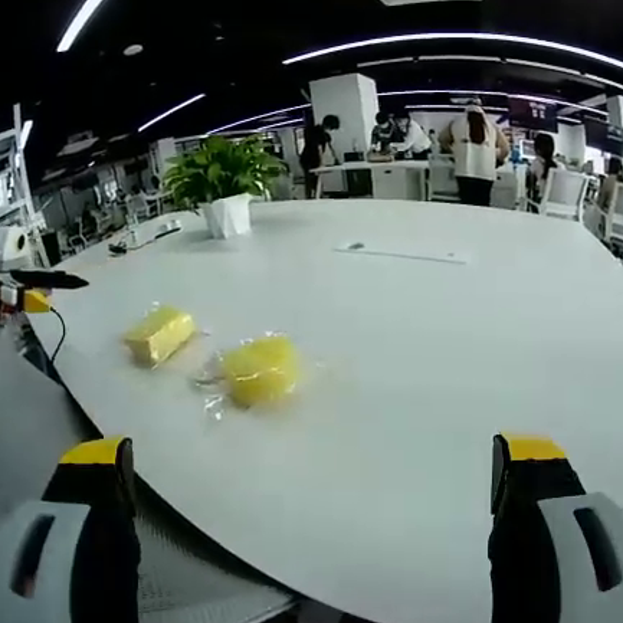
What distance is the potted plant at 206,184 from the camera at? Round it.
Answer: 80cm.
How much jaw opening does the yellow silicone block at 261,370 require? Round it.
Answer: 8cm.
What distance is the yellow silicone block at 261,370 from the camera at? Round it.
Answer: 30cm.
